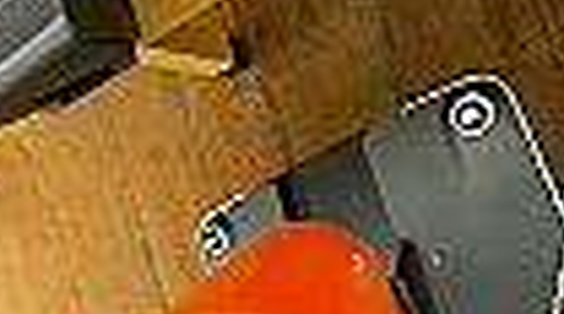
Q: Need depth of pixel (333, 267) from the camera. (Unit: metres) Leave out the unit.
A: 0.16
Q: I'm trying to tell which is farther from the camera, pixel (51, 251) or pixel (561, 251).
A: pixel (51, 251)
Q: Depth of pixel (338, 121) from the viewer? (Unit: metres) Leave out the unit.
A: 1.09
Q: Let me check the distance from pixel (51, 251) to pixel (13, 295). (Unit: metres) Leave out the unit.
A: 0.39
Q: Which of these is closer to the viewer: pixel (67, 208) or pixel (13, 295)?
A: pixel (67, 208)
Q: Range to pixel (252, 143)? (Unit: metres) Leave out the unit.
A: 1.25
